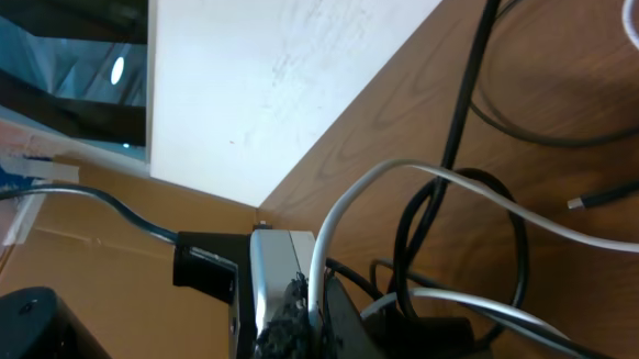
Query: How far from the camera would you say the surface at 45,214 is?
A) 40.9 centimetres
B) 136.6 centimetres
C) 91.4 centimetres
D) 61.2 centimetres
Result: C) 91.4 centimetres
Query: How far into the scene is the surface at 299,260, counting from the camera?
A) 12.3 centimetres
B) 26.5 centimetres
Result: A) 12.3 centimetres
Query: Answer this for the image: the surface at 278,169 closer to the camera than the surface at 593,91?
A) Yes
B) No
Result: B) No
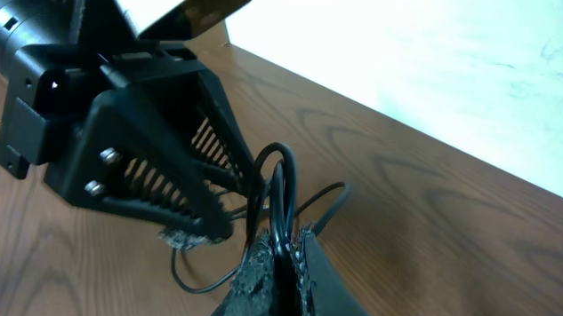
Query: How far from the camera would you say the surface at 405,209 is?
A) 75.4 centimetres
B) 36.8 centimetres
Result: B) 36.8 centimetres
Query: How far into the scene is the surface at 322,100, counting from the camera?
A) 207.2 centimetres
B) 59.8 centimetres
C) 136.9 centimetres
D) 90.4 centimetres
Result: B) 59.8 centimetres
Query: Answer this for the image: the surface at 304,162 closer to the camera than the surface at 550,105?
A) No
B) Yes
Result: A) No
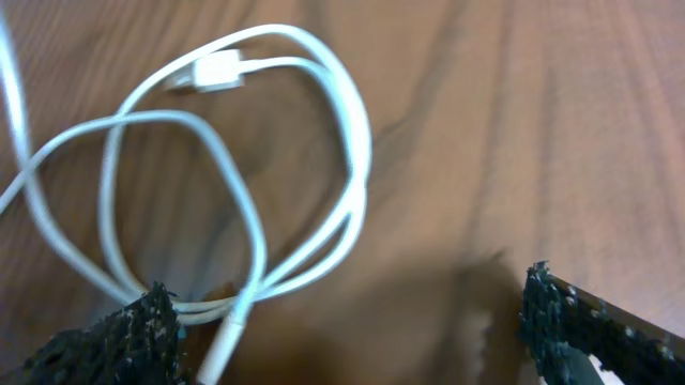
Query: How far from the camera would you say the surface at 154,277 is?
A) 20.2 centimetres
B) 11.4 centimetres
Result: B) 11.4 centimetres
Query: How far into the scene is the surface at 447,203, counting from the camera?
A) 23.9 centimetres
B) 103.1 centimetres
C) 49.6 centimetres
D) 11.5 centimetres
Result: D) 11.5 centimetres
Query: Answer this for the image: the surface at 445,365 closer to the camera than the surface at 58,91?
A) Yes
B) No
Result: A) Yes
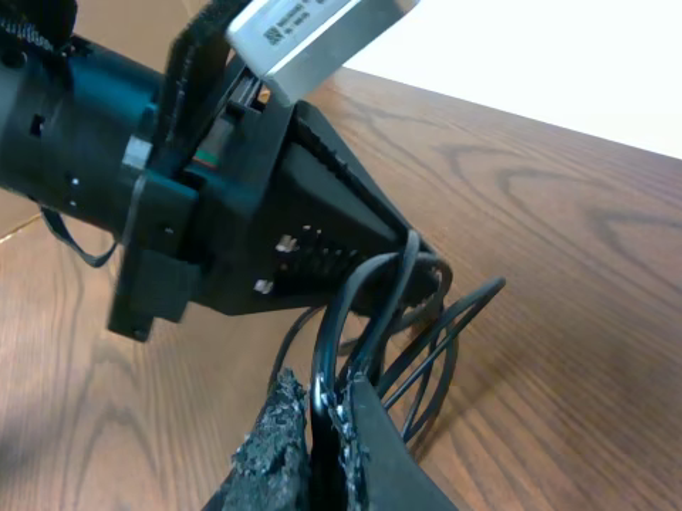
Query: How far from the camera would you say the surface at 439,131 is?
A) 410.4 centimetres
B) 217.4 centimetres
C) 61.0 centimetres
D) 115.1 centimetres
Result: C) 61.0 centimetres
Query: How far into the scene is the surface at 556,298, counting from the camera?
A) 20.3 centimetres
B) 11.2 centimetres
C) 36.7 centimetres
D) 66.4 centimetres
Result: C) 36.7 centimetres
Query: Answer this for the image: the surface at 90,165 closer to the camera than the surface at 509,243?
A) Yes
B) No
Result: A) Yes
